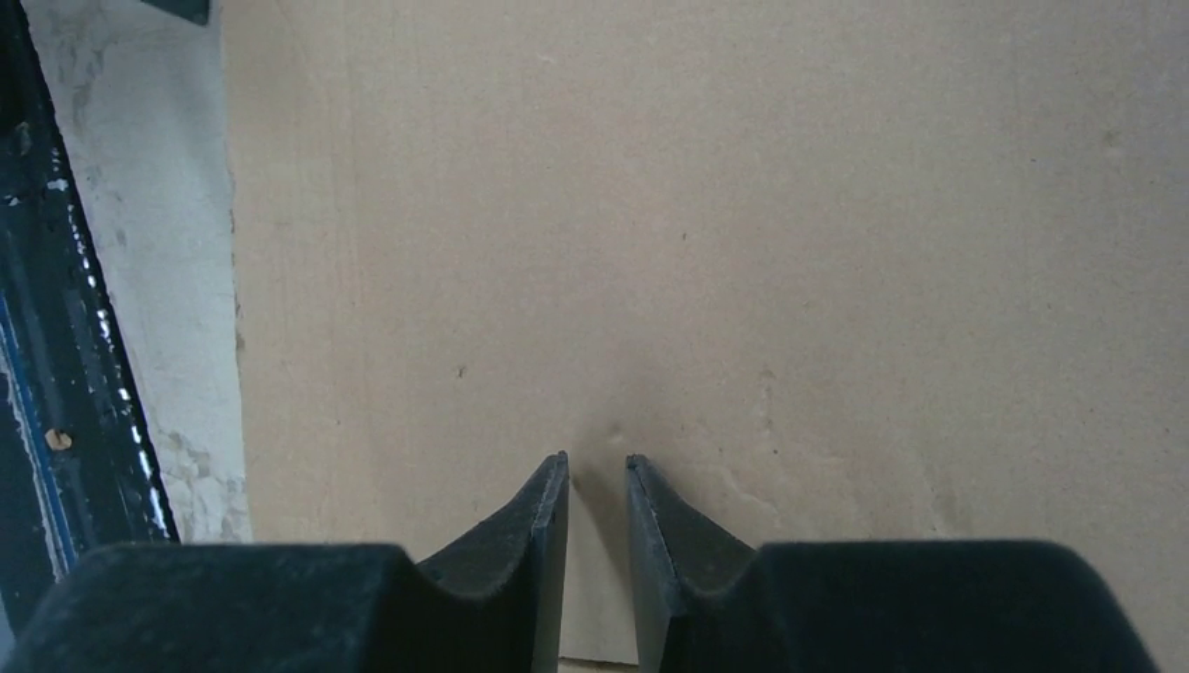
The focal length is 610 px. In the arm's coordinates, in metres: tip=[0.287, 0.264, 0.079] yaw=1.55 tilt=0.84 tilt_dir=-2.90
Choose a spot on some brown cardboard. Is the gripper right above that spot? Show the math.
Brown cardboard: at (766, 241)
Going straight down, the gripper lands at: (603, 449)
Gap right in the image ~ 0.039 m
Gap up in the image ~ 0.051 m
Image right, in the arm's axes = (cos(yaw), sin(yaw)) = (cos(1.55), sin(1.55)) = (0.021, 1.000)
Image up, in the arm's axes = (-sin(yaw), cos(yaw)) = (-1.000, 0.021)
Move = gap right * image right + gap up * image up = 0.039 * (0.021, 1.000) + 0.051 * (-1.000, 0.021) = (-0.050, 0.040) m
Target = tip + move = (0.287, 0.264) + (-0.050, 0.040) = (0.237, 0.304) m
Length of the move = sqrt((-0.050)**2 + 0.040**2) = 0.064 m
Lined up (within 0.02 m)? 0.064 >= 0.02, so no
